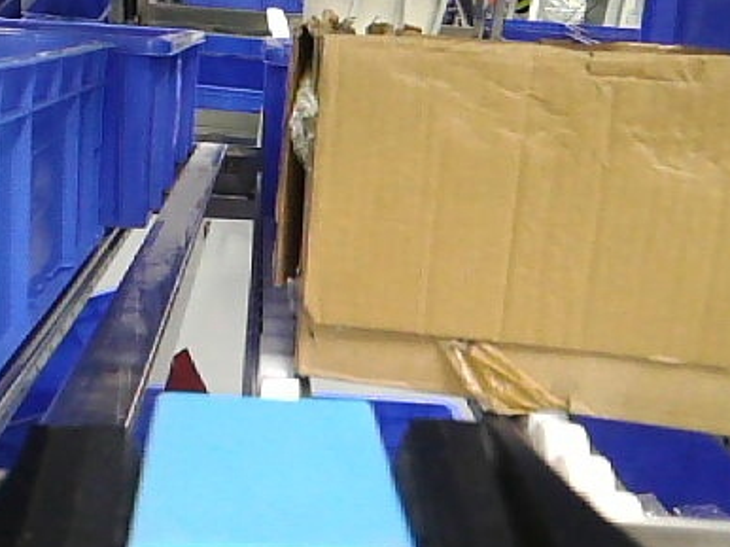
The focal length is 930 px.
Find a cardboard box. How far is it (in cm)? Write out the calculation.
Position in the image: (583, 214)
Opposite edges: (569, 402), (591, 48)
Size in the image = √((591 - 569)² + (402 - 48)²) = 355 px
Actual size ≈ 18.6 cm
Distance = focal length × actual size / size in the image = 930 × 18.6 / 355 = 48.7 cm
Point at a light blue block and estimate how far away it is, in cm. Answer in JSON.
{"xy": [267, 534], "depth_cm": 9.3}
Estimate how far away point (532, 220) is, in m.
0.481
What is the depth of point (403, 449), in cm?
10.7
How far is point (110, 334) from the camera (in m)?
0.519
